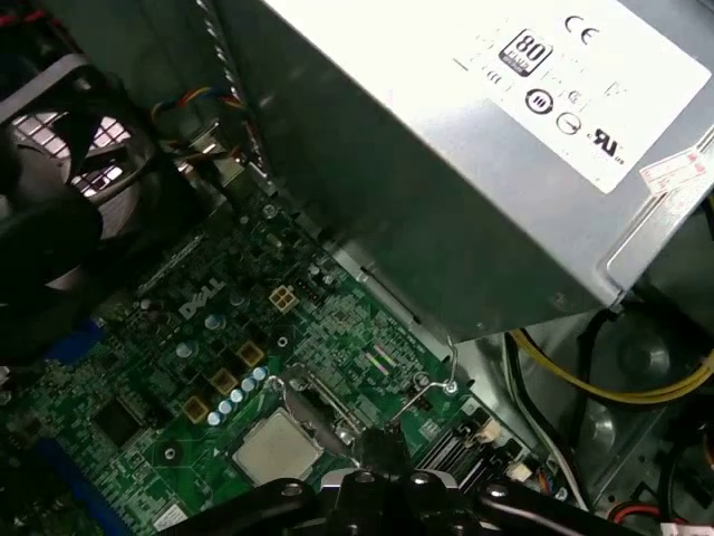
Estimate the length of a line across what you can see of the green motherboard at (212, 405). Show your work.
Actual size ≈ 15.9 cm
Edges: (111, 507), (345, 271)
Apparent size = √((345 − 111)² + (507 − 271)²) = 332 px
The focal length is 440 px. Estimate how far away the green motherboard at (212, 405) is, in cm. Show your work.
Depth = focal length × actual size ÷ apparent size = 440 × 15.9 ÷ 332 = 21.1 cm
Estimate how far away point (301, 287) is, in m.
0.23
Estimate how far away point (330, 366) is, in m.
0.22
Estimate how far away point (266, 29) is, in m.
0.11
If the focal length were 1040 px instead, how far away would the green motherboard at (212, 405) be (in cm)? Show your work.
Depth = focal length × actual size ÷ apparent size = 1040 × 15.9 ÷ 332 = 49.8 cm
